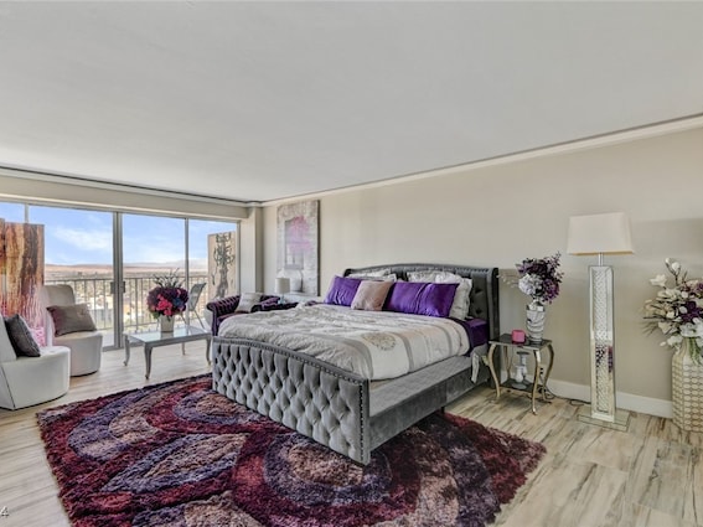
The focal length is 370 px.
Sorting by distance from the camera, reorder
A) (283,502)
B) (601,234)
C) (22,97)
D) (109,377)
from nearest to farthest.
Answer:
(283,502)
(22,97)
(601,234)
(109,377)

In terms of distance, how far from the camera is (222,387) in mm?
3593

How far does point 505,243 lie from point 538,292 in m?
0.84

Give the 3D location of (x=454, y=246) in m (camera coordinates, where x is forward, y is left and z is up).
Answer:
(4.58, -1.25, 0.21)

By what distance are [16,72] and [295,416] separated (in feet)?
9.43

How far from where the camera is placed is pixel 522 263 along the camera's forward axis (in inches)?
147

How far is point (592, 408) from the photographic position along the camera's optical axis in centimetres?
329

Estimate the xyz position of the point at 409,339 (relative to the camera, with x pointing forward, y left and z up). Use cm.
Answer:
(292, -45, -60)

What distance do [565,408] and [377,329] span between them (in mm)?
1969

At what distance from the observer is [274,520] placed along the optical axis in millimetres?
1897

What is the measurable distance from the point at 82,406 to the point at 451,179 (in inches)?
182

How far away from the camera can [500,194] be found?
4217 millimetres

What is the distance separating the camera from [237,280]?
7.42 m

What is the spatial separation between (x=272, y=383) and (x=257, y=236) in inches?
179

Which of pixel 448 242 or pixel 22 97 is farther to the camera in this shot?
pixel 448 242

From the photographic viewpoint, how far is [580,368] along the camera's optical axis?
3.71 meters

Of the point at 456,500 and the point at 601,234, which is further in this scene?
the point at 601,234

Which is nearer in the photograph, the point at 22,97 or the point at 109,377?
the point at 22,97

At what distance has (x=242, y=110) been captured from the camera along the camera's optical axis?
2745 millimetres

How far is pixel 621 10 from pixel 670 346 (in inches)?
111

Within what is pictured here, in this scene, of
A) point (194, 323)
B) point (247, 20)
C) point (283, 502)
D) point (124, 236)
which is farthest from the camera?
point (194, 323)

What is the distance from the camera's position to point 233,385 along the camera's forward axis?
3.42 m

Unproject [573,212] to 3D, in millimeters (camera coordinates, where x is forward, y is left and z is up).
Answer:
(3735, -2181, 502)
